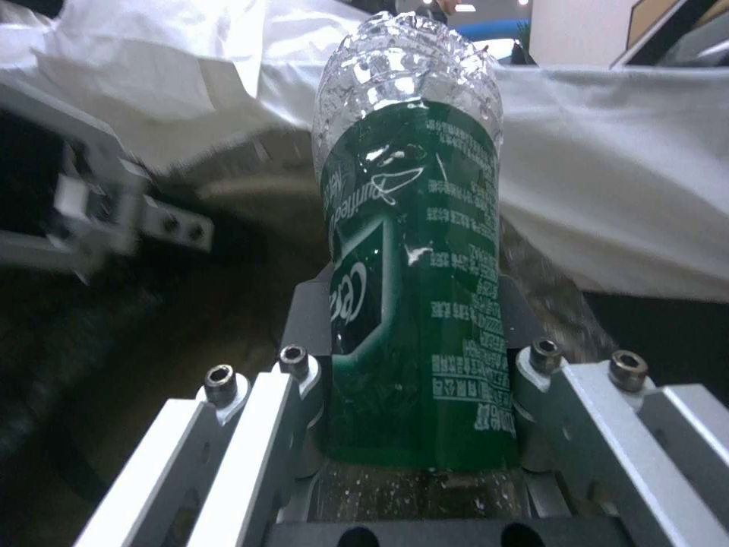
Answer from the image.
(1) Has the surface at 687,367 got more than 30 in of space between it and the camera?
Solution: No.
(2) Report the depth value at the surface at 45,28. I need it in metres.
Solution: 0.396
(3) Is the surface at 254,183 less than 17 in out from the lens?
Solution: Yes.
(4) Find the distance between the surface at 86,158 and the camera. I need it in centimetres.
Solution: 13.0
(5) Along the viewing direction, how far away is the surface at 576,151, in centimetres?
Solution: 37.0
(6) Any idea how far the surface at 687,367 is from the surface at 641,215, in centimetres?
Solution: 15.7
